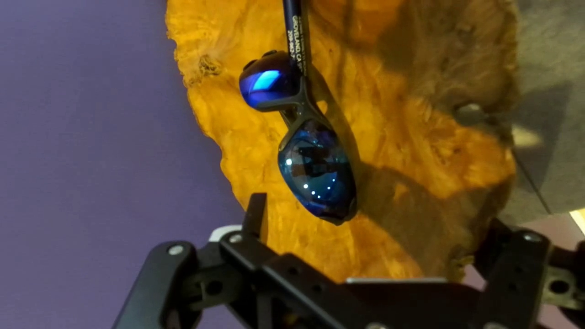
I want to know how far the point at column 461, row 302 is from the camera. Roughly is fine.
Roughly 3in.
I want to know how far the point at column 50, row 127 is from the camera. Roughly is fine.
Roughly 12in.
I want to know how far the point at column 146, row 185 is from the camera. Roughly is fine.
Roughly 13in.
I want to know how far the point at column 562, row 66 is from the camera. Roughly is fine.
Roughly 5in.
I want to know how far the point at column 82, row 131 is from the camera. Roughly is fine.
Roughly 13in.
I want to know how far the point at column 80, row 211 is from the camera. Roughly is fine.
Roughly 12in.
